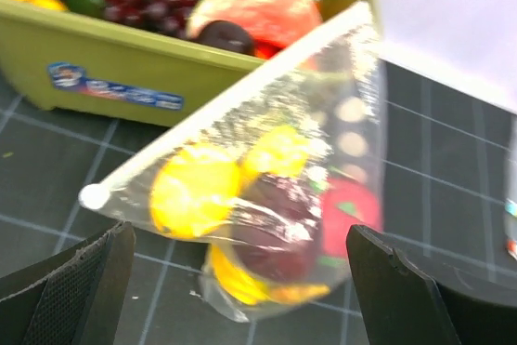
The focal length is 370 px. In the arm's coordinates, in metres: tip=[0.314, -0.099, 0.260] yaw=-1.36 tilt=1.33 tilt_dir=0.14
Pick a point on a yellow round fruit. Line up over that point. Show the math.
Yellow round fruit: pixel (196, 188)
Spot straight below the gripper: (173, 311)
Gap right in the picture: about -0.004 m
Gap up in the picture: about 0.073 m
Picture right, in the arm's axes = (cos(yaw), sin(yaw)) = (cos(-1.36), sin(-1.36)) = (0.209, -0.978)
Picture up, in the arm's axes = (-sin(yaw), cos(yaw)) = (0.978, 0.209)
Move = gap right * picture right + gap up * picture up = -0.004 * (0.209, -0.978) + 0.073 * (0.978, 0.209) = (0.071, 0.019) m
New position = tip + move = (0.314, -0.099) + (0.071, 0.019) = (0.385, -0.080) m
Distance to move = sqrt(0.071^2 + 0.019^2) = 0.073 m
Lined up before the move (within 0.02 m)? 0.073 >= 0.02, so no
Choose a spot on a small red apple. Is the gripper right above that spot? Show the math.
Small red apple: pixel (348, 203)
Spot straight below the gripper: (173, 311)
Gap right in the picture: about 0.146 m
Gap up in the picture: about 0.091 m
Picture right, in the arm's axes = (cos(yaw), sin(yaw)) = (cos(-1.36), sin(-1.36)) = (0.209, -0.978)
Picture up, in the arm's axes = (-sin(yaw), cos(yaw)) = (0.978, 0.209)
Move = gap right * picture right + gap up * picture up = 0.146 * (0.209, -0.978) + 0.091 * (0.978, 0.209) = (0.120, -0.124) m
New position = tip + move = (0.314, -0.099) + (0.120, -0.124) = (0.434, -0.223) m
Distance to move = sqrt(0.120^2 + (-0.124)^2) = 0.173 m
Lined up (within 0.02 m)? 0.173 >= 0.02, so no
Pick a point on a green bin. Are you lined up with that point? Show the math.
Green bin: pixel (27, 39)
Spot straight below the gripper: (173, 311)
Gap right in the picture: about -0.144 m
Gap up in the picture: about 0.185 m
Picture right, in the arm's axes = (cos(yaw), sin(yaw)) = (cos(-1.36), sin(-1.36)) = (0.209, -0.978)
Picture up, in the arm's axes = (-sin(yaw), cos(yaw)) = (0.978, 0.209)
Move = gap right * picture right + gap up * picture up = -0.144 * (0.209, -0.978) + 0.185 * (0.978, 0.209) = (0.151, 0.179) m
New position = tip + move = (0.314, -0.099) + (0.151, 0.179) = (0.465, 0.080) m
Distance to move = sqrt(0.151^2 + 0.179^2) = 0.234 m
Lined up (within 0.02 m)? 0.234 >= 0.02, so no
